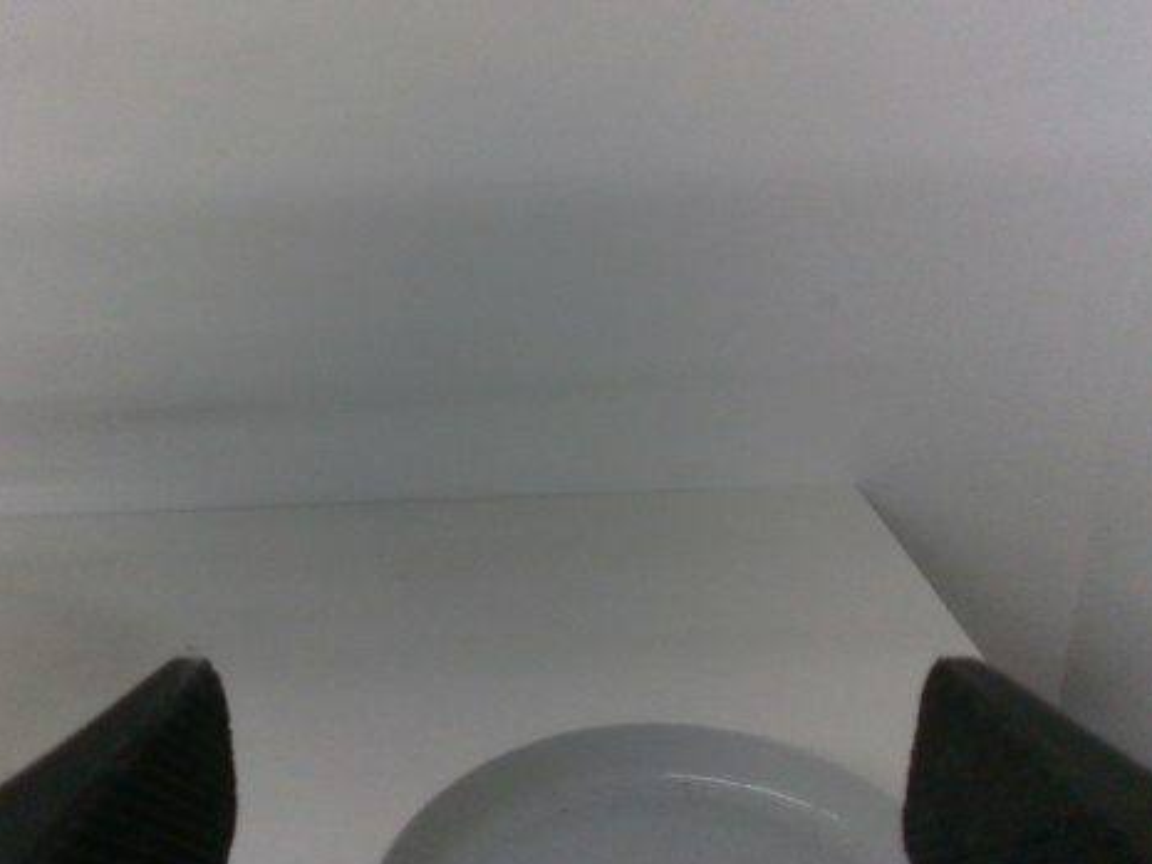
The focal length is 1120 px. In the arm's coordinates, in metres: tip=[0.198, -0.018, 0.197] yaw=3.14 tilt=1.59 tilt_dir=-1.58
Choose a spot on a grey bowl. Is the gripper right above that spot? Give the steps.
Grey bowl: at (650, 818)
Where the gripper would land: below the picture
Error right in the picture ≈ 0.035 m
Error up in the picture ≈ 0.226 m
Picture right, in the arm's axes = (cos(yaw), sin(yaw)) = (cos(3.14), sin(3.14)) = (-1.000, 0.002)
Picture up, in the arm's axes = (-sin(yaw), cos(yaw)) = (-0.002, -1.000)
Move = error right × picture right + error up × picture up = 0.035 × (-1.000, 0.002) + 0.226 × (-0.002, -1.000) = (-0.035, -0.226) m
New position = tip + move = (0.198, -0.018) + (-0.035, -0.226) = (0.163, -0.244) m
Distance to move = √((-0.035)² + (-0.226)²) = 0.229 m
Lined up (within 0.02 m)? 0.229 ≥ 0.02, so no
